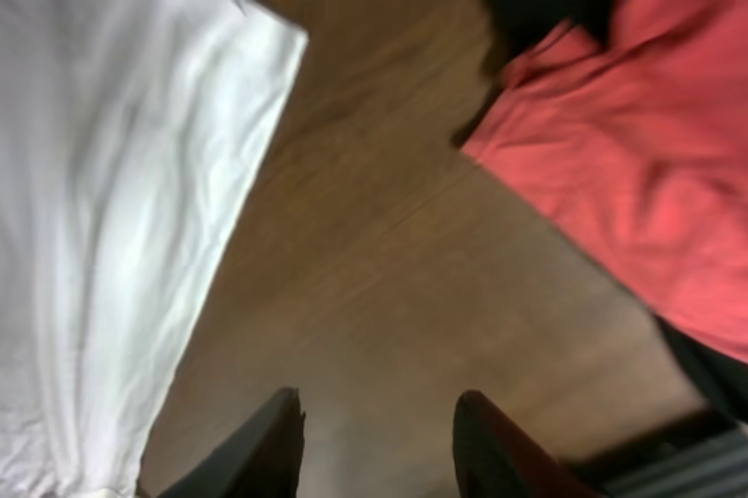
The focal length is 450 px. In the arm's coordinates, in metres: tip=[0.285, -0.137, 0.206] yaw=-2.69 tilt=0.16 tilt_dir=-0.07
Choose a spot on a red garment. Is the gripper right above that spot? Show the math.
Red garment: at (653, 137)
Going straight down, the gripper lands at: (422, 192)
Gap right in the picture ≈ 0.117 m
Gap up in the picture ≈ 0.041 m
Picture right, in the arm's axes = (cos(yaw), sin(yaw)) = (cos(-2.69), sin(-2.69)) = (-0.900, -0.436)
Picture up, in the arm's axes = (-sin(yaw), cos(yaw)) = (0.436, -0.900)
Move = gap right × picture right + gap up × picture up = 0.117 × (-0.900, -0.436) + 0.041 × (0.436, -0.900) = (-0.087, -0.088) m
Target = tip + move = (0.285, -0.137) + (-0.087, -0.088) = (0.198, -0.225) m
Distance to move = √((-0.087)² + (-0.088)²) = 0.124 m
Lined up (within 0.02 m)? 0.124 ≥ 0.02, so no
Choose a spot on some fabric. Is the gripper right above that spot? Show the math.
Fabric: at (111, 98)
Going straight down, the gripper lands at: (422, 192)
Gap right in the picture ≈ -0.203 m
Gap up in the picture ≈ 0.056 m
Picture right, in the arm's axes = (cos(yaw), sin(yaw)) = (cos(-2.69), sin(-2.69)) = (-0.900, -0.436)
Picture up, in the arm's axes = (-sin(yaw), cos(yaw)) = (0.436, -0.900)
Move = gap right × picture right + gap up × picture up = -0.203 × (-0.900, -0.436) + 0.056 × (0.436, -0.900) = (0.207, 0.038) m
Target = tip + move = (0.285, -0.137) + (0.207, 0.038) = (0.492, -0.099) m
Distance to move = √(0.207² + 0.038²) = 0.210 m
Lined up (within 0.02 m)? 0.210 ≥ 0.02, so no
